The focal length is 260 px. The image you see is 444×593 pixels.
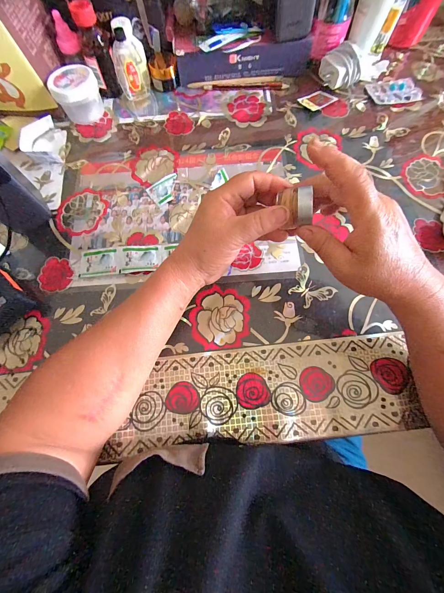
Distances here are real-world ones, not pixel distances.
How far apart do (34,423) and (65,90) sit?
1.404ft

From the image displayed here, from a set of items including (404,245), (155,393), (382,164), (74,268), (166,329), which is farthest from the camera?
(382,164)

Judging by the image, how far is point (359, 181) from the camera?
0.598 feet

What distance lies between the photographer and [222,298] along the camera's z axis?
320 millimetres

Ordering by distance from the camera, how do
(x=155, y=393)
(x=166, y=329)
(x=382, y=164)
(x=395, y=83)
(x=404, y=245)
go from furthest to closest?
(x=395, y=83)
(x=382, y=164)
(x=155, y=393)
(x=166, y=329)
(x=404, y=245)

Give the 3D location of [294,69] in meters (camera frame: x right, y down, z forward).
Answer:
(0.121, -0.376, 0.427)

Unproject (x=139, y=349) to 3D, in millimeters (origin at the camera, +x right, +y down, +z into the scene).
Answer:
(-77, 49, 239)

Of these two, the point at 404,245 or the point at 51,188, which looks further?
the point at 51,188

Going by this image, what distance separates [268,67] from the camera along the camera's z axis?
0.421 metres

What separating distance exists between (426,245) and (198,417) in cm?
35.7

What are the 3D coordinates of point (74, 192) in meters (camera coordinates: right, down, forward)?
(-0.214, -0.150, 0.374)

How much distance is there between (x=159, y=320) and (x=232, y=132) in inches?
13.10

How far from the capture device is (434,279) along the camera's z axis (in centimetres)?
21.0

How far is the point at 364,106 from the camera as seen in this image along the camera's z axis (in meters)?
0.408

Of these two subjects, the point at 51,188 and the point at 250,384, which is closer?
the point at 250,384

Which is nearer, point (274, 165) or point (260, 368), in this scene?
point (260, 368)

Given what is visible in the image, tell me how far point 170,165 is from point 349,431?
41.2 cm

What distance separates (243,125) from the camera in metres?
0.408

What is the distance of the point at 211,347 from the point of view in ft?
0.982

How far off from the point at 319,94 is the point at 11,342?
56.7cm

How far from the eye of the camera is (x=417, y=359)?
244 millimetres

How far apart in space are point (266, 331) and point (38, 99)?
1.577 ft

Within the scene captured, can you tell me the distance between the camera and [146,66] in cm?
40.7
